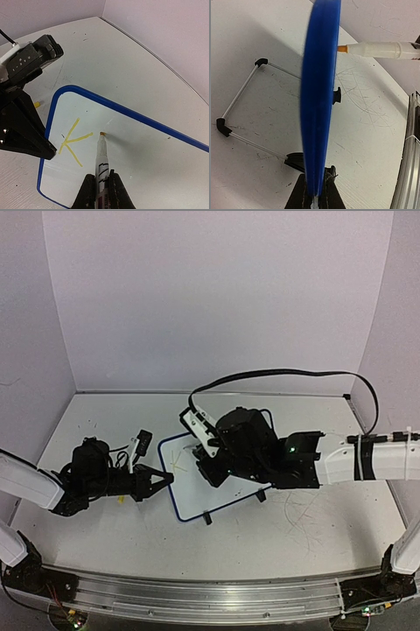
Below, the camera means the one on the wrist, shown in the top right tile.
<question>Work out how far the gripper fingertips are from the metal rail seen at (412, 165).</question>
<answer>About 14.6 in.</answer>
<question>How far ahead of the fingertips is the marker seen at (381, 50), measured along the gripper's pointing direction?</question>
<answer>Around 0.9 in forward.</answer>
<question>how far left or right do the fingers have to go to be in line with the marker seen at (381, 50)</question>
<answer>Estimate: 1.3 in right.</answer>
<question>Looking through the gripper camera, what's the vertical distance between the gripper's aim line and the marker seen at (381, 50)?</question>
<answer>That's 2.8 in up, gripper frame.</answer>
